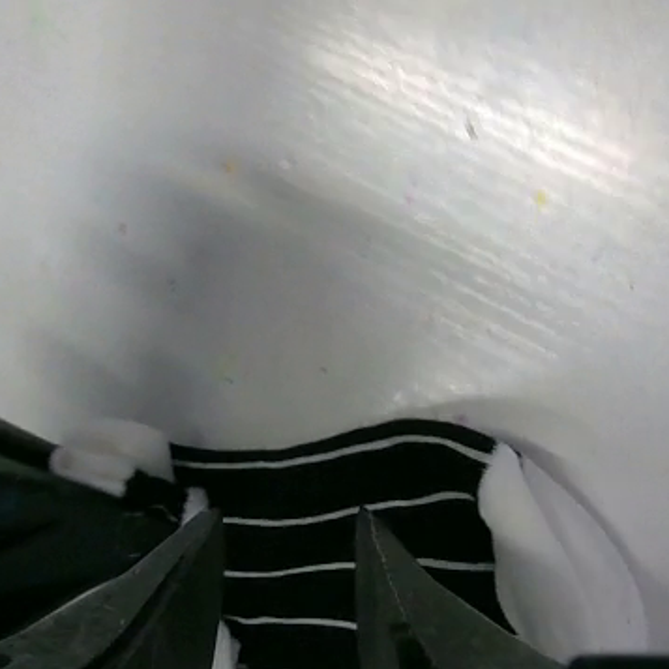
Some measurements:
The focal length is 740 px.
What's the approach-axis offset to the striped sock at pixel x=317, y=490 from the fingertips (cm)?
About 4.0 centimeters.
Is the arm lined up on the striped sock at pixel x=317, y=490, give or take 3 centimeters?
No.
